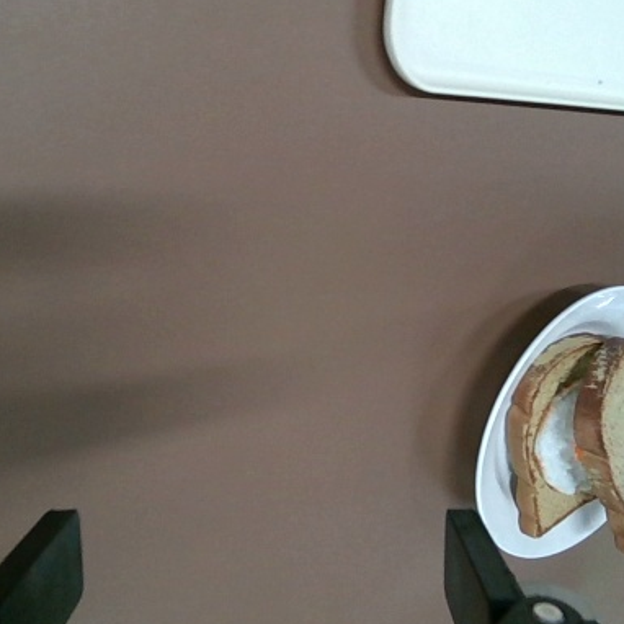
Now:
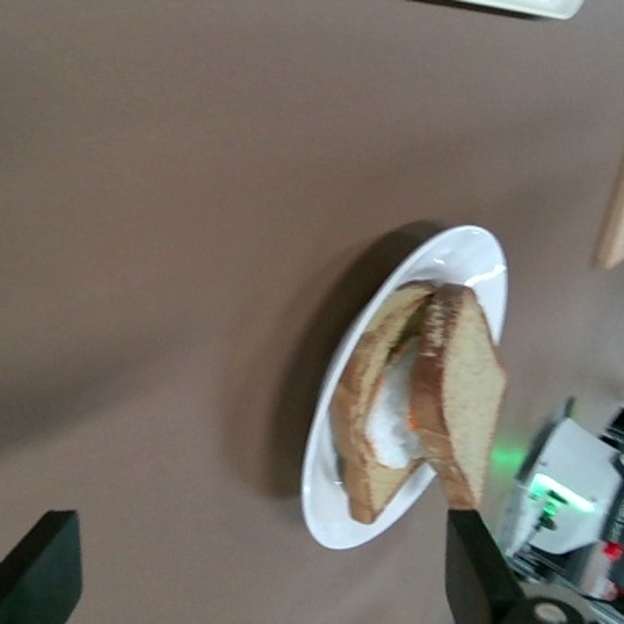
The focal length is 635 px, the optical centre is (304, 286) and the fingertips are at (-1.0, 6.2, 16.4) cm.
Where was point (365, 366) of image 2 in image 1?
[536, 392]
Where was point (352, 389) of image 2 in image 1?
[524, 410]
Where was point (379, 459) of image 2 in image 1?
[547, 479]
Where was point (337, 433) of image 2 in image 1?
[512, 451]
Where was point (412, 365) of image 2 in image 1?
[577, 396]
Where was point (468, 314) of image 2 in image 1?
out of view
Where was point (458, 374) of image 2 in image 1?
[620, 410]
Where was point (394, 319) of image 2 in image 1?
[563, 357]
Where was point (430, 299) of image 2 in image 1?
[598, 346]
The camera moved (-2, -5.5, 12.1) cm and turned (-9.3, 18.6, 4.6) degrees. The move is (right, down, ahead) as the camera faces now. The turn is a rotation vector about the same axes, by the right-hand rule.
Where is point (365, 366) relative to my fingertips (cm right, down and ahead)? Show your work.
In image 1: (536, 392)
Lens distortion: small
With the camera's turn undone = (536, 392) rotated by (9.3, -18.6, -4.6) degrees = (322, 274)
Shift in y = 274 − 366 = -92 px
Pixels from centre = 274 − 286 = -12 px
Depth = (focal length × move down − pixels from centre × move ahead) ÷ shift = (635 × (-5.5) − (-12) × 12.1) ÷ (-92) = (-3492.5 − (-145.2)) ÷ (-92) = -3347.3 ÷ (-92) = 36.4 cm
Right of the camera = (x − centre x) × depth ÷ focal length = (365 − 304) × 36.4 ÷ 635 = 3.5 cm
Down from the camera = (y − centre y) × depth ÷ focal length = (366 − 286) × 36.4 ÷ 635 = 4.6 cm
From the fingertips = (right, down, depth) − fingertips = (3.5, 4.6, 36.4) − (-1.0, 6.2, 16.4) = (4.5, -1.6, 20.0) cm
Would the fingertips close on that exact spot? no
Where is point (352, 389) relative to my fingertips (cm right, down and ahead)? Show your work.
In image 1: (524, 410)
Lens distortion: small
With the camera's turn undone = (524, 410) rotated by (9.3, -18.6, -4.6) degrees = (312, 292)
Shift in y = 292 − 389 = -97 px
Pixels from centre = 292 − 286 = 6 px
Depth = (focal length × move down − pixels from centre × move ahead) ÷ shift = (635 × (-5.5) − 6 × 12.1) ÷ (-97) = (-3492.5 − 72.6) ÷ (-97) = -3565.1 ÷ (-97) = 36.8 cm
Right of the camera = (x − centre x) × depth ÷ focal length = (352 − 304) × 36.8 ÷ 635 = 2.8 cm
Down from the camera = (y − centre y) × depth ÷ focal length = (389 − 286) × 36.8 ÷ 635 = 6.0 cm
From the fingertips = (right, down, depth) − fingertips = (2.8, 6.0, 36.8) − (-1.0, 6.2, 16.4) = (3.8, -0.2, 20.4) cm
Would the fingertips close on that exact spot? no
